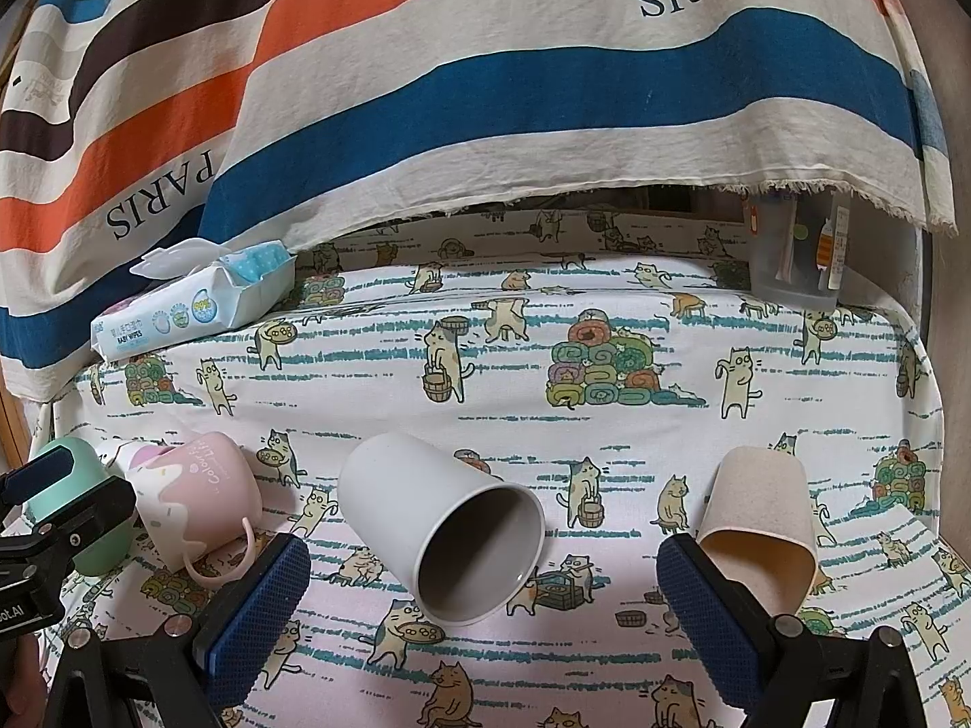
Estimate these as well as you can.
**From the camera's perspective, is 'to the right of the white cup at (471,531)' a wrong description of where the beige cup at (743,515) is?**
no

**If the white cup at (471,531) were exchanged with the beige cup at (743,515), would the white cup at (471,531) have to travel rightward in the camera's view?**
yes

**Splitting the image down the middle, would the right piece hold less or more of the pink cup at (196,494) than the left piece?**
less

